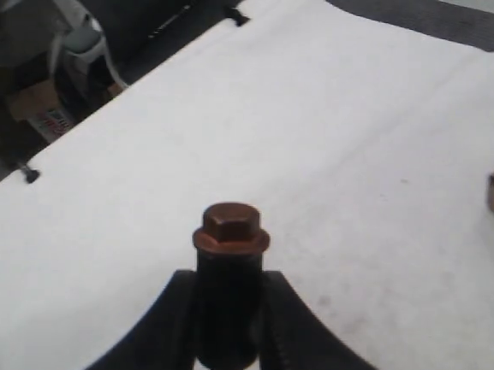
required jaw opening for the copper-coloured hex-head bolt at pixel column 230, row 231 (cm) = 1.7
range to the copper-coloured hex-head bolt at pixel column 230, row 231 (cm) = 10.4
